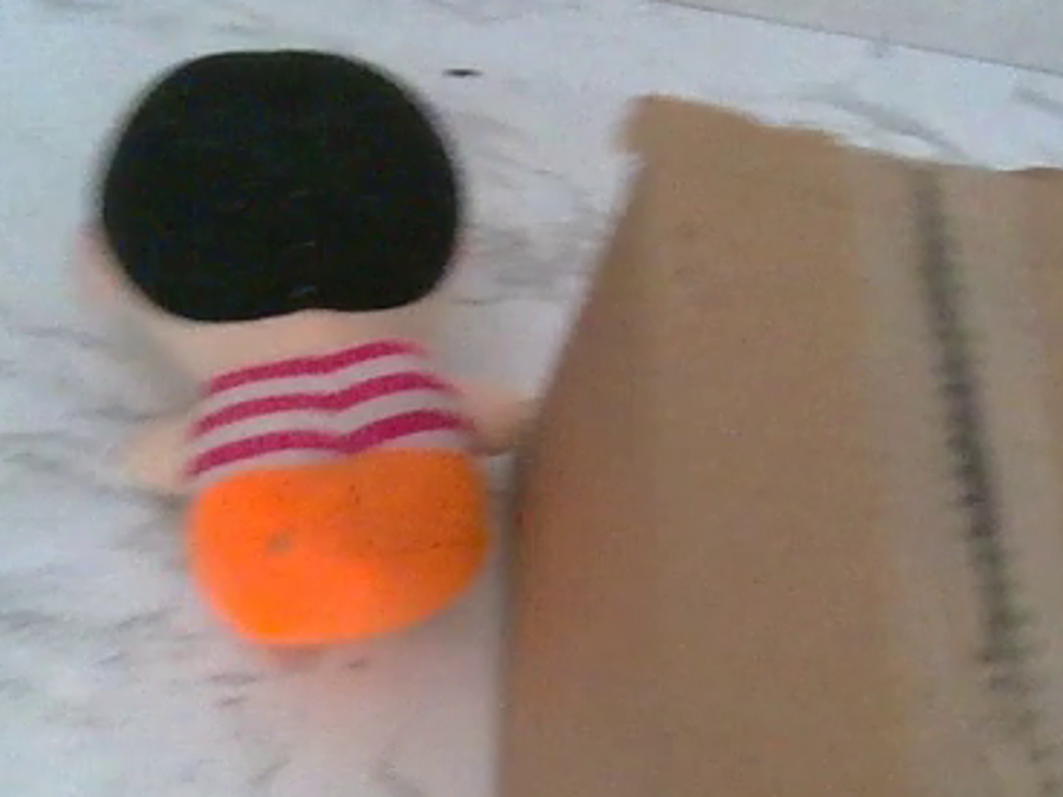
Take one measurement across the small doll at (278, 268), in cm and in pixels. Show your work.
Real size: about 16.4 cm
Edge pixels: (216, 55), (386, 635)
Size in pixels = sqrt((386 - 216)^2 + (635 - 55)^2) = 604 px
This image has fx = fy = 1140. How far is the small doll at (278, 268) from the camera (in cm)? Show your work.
Depth = focal length * real size / size in pixels = 1140 * 16.4 / 604 = 31.0 cm
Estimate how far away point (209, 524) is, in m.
0.29
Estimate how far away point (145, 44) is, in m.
0.41
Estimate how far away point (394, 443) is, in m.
0.30
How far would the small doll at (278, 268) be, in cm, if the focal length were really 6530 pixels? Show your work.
Depth = focal length * real size / size in pixels = 6530 * 16.4 / 604 = 177.3 cm
